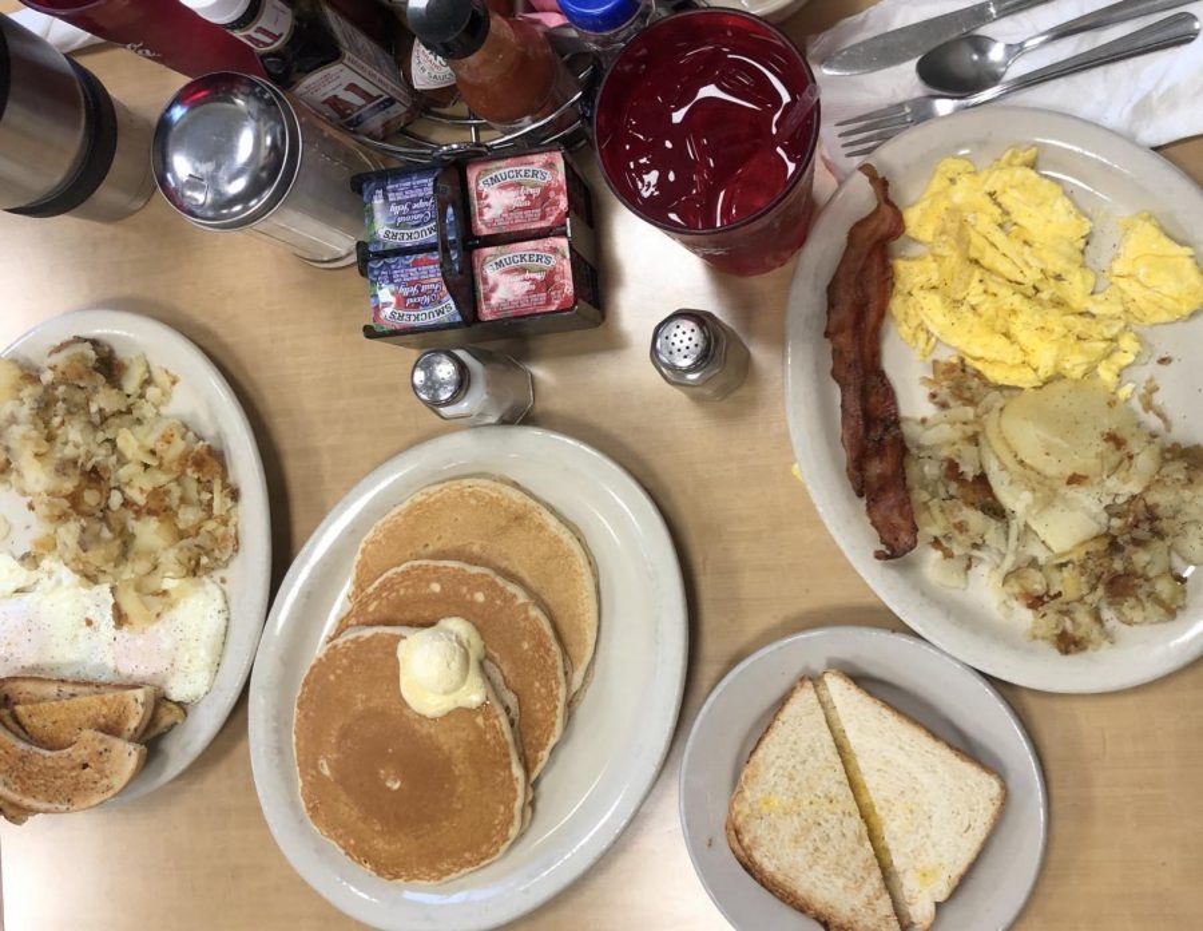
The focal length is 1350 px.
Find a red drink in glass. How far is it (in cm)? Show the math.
Position in the image: (714, 135)
Opposite edges: (669, 18), (762, 272)
Apparent span = sqrt((762 - 669)**2 + (272 - 18)**2) = 270 px
Real span ~ 10.3 cm
Depth = focal length * real span / apparent span = 1350 * 10.3 / 270 = 51.5 cm
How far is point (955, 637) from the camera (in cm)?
51.0
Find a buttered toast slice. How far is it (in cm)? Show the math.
Position in the image: (87, 717)
Opposite edges: (22, 727), (154, 706)
Apparent span = sqrt((154 - 22)**2 + (727 - 706)**2) = 134 px
Real span ~ 6.0 cm
Depth = focal length * real span / apparent span = 1350 * 6.0 / 134 = 60.4 cm
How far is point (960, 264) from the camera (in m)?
0.526
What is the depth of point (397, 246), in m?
0.553
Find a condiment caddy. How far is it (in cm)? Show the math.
Position in the image: (477, 249)
Opposite edges: (360, 260), (595, 241)
Apparent span = sqrt((595 - 360)**2 + (260 - 241)**2) = 236 px
Real span ~ 9.6 cm
Depth = focal length * real span / apparent span = 1350 * 9.6 / 236 = 54.9 cm
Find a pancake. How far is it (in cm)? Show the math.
Position in the image: (403, 767)
Opposite edges: (306, 673), (493, 858)
Apparent span = sqrt((493 - 306)**2 + (858 - 673)**2) = 263 px
Real span ~ 10.8 cm
Depth = focal length * real span / apparent span = 1350 * 10.8 / 263 = 55.4 cm
